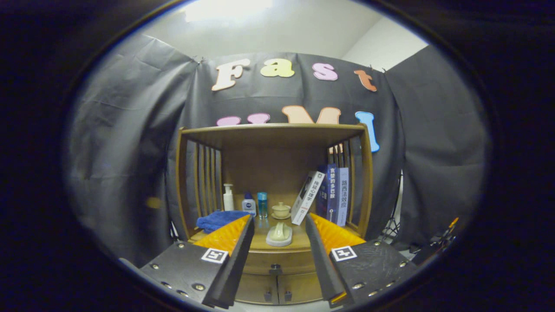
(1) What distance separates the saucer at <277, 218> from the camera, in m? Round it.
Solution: 0.57
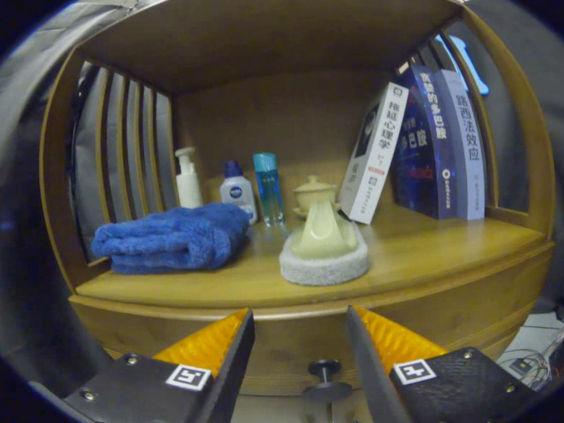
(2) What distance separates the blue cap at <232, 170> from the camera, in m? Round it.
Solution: 0.43
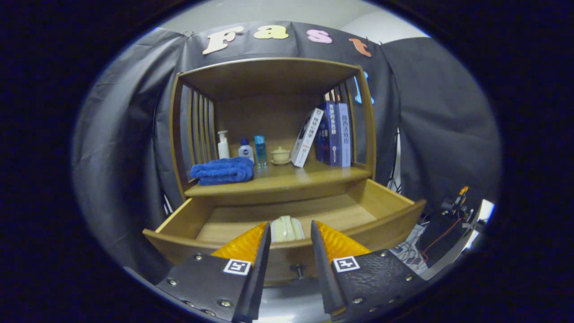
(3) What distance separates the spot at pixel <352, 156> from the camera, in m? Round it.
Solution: 0.49
